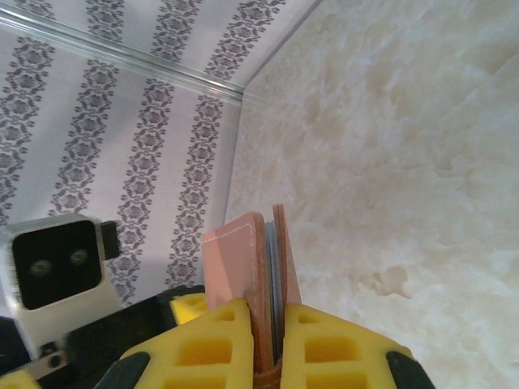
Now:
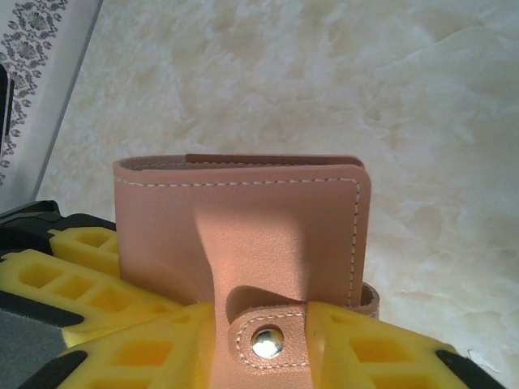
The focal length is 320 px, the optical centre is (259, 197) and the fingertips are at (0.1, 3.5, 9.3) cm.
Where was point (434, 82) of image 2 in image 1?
[498, 116]
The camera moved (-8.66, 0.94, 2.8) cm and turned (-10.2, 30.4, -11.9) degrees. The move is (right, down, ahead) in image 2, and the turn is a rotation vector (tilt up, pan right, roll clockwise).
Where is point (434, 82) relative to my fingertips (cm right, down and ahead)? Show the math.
Same point in image 1: (498, 116)
Lens distortion: small
With the camera's turn undone = (498, 116) rotated by (10.2, -30.4, 11.9) degrees = (314, 103)
Shift in x = 314 - 434 = -120 px
Pixels from centre = 314 - 259 = 55 px
Depth = (focal length * move right - pixels from centre * move ahead) / shift = (320 * (-8.66) - 55 * 2.8) / (-120) = (-2771.2 - 154) / (-120) = -2925.2 / (-120) = 24.4 cm
Right of the camera ≈ 13.5 cm
Down from the camera ≈ -8.9 cm
From the fingertips = (right, down, depth) - fingertips = (13.5, -8.9, 24.4) - (0.1, 3.5, 9.3) = (13.4, -12.4, 15.1) cm
Between the fingers? no
